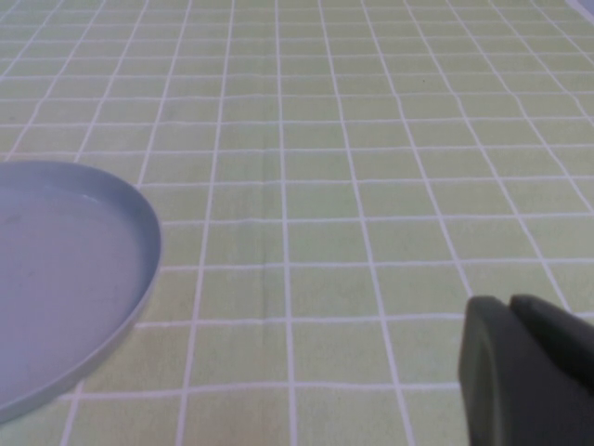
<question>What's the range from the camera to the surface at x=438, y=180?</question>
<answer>397 mm.</answer>
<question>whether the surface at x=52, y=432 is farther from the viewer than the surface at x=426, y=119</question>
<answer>Nope.</answer>
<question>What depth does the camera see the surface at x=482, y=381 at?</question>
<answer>107 mm.</answer>
